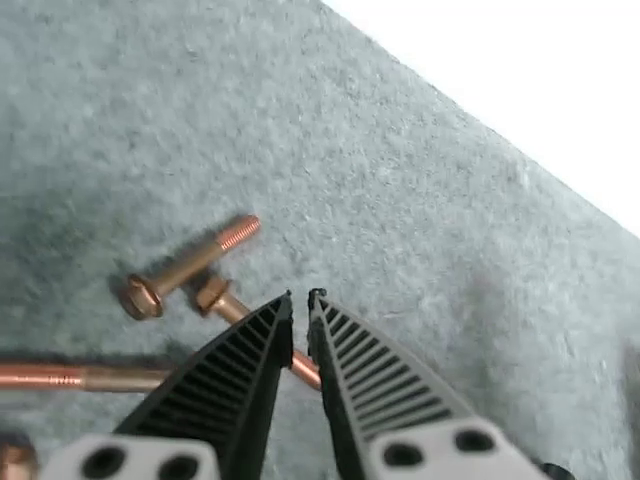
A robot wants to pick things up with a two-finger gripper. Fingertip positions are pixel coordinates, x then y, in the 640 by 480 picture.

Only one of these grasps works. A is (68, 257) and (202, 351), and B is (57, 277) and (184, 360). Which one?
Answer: A

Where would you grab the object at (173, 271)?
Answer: [[119, 326], [255, 205]]

